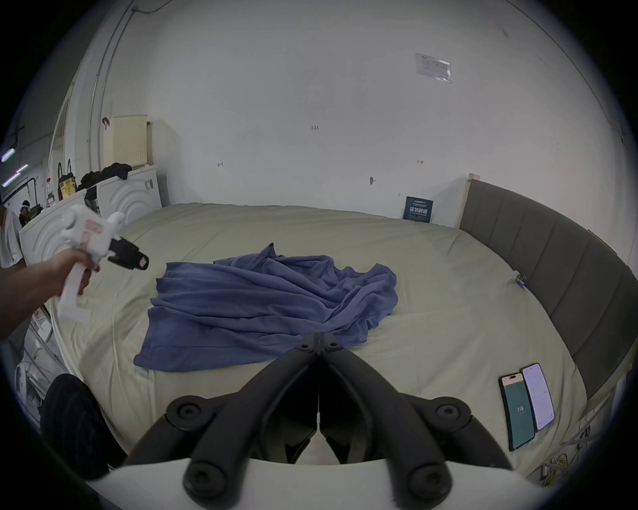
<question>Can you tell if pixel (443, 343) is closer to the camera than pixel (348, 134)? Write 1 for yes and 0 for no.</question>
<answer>1</answer>
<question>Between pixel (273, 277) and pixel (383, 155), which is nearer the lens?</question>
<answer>pixel (273, 277)</answer>
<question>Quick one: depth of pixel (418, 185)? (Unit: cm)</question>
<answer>95.6</answer>
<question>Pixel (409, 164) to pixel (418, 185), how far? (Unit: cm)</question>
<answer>13.6</answer>
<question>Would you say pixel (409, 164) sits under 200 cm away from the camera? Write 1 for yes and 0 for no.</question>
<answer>1</answer>
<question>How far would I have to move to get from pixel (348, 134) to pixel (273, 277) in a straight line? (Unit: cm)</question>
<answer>89.6</answer>
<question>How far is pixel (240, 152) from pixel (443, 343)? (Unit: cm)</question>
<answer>131.9</answer>
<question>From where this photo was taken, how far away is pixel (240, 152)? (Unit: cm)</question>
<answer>101.3</answer>
